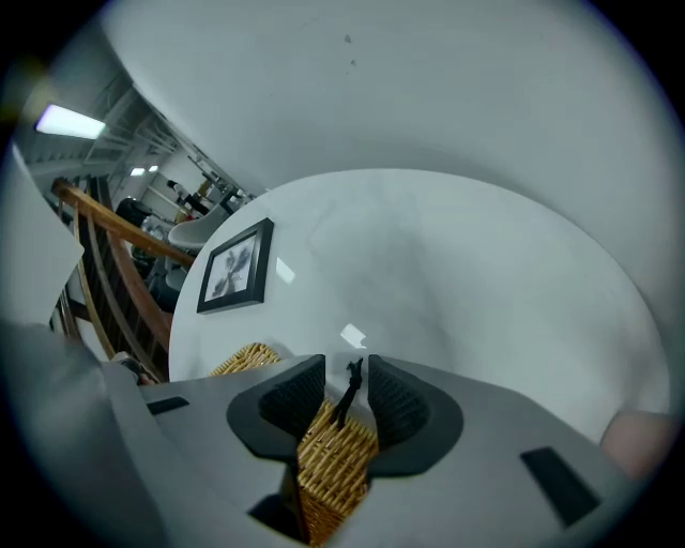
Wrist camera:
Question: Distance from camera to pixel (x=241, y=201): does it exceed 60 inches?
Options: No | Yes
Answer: No

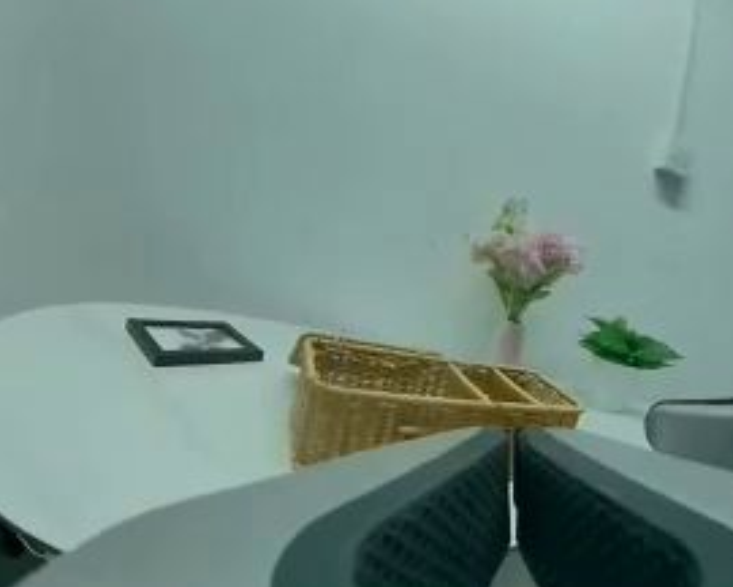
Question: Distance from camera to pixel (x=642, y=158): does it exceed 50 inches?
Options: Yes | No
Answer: No

